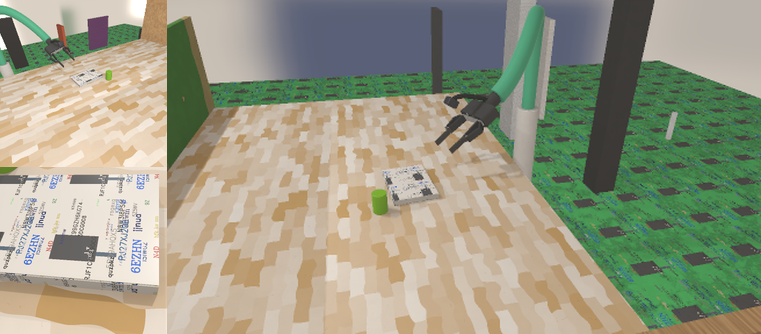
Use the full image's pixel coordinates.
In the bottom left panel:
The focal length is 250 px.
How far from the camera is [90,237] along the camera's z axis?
0.222 meters

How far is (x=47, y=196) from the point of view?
0.258 meters

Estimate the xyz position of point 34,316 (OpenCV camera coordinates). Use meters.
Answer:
(-0.040, 0.053, 0.209)

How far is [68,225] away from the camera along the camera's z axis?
0.233 meters

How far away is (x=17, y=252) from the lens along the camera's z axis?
0.226m

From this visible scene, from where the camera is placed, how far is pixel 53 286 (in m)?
0.220

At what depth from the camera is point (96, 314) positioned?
0.202 meters

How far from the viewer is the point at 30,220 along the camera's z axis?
0.801ft

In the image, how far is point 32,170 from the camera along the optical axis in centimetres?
31.0
